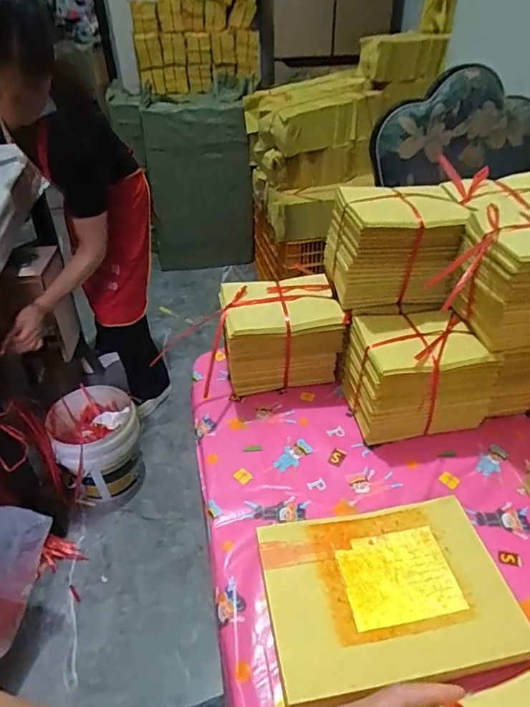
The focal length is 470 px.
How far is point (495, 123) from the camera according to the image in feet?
3.795

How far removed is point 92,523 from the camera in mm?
1398

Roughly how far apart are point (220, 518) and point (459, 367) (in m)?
0.344

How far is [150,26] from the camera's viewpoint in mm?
2063

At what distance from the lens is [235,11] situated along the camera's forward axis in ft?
7.040

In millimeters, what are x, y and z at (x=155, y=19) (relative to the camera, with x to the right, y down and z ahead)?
(-463, -1412, 1998)

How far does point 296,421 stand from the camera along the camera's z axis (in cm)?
66.9

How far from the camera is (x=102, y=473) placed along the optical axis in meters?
1.345

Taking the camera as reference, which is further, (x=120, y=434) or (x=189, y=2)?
(x=189, y=2)

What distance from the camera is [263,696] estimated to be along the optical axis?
0.416m

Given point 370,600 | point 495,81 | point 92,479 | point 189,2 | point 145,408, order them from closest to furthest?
1. point 370,600
2. point 495,81
3. point 92,479
4. point 145,408
5. point 189,2

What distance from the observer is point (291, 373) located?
69.4cm

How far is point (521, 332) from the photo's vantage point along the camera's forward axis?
0.564 metres

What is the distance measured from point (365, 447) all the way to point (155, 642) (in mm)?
865

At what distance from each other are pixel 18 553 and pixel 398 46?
7.218ft

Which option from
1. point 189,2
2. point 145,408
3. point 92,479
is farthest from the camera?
point 189,2

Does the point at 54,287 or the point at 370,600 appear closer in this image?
the point at 370,600

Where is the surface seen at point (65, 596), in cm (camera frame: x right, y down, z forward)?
(-51.8, 63.2, 122.5)

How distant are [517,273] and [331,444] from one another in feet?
1.004

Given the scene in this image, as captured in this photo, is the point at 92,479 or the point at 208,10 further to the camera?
the point at 208,10

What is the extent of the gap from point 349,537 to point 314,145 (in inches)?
63.55

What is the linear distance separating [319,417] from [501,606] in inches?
12.18

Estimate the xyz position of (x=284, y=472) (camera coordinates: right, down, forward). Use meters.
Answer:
(0.025, 0.151, 0.602)
